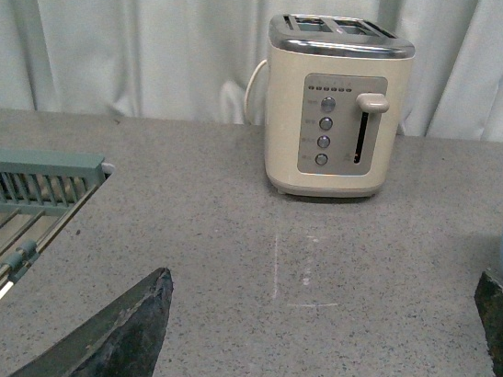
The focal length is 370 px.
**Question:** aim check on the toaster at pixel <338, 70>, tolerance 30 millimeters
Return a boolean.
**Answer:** false

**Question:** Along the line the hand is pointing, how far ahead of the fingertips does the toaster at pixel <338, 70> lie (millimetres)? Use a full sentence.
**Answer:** Projected onto the approach axis, the distance from the fingertips to the toaster at pixel <338, 70> comes to 318 millimeters.

